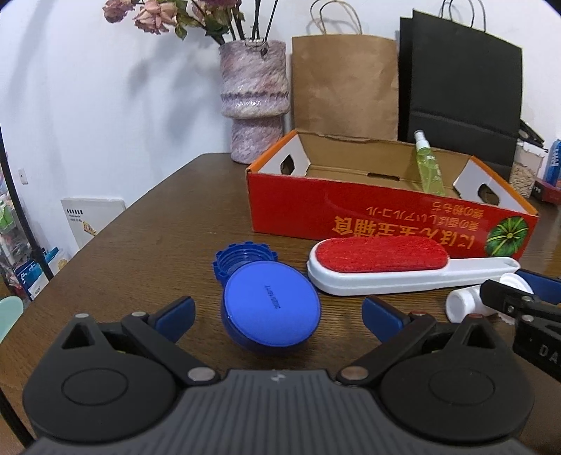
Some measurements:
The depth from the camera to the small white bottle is 6 inches.
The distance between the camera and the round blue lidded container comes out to 6 inches.
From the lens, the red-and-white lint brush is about 8 inches away.
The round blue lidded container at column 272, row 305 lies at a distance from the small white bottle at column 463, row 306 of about 6 inches.
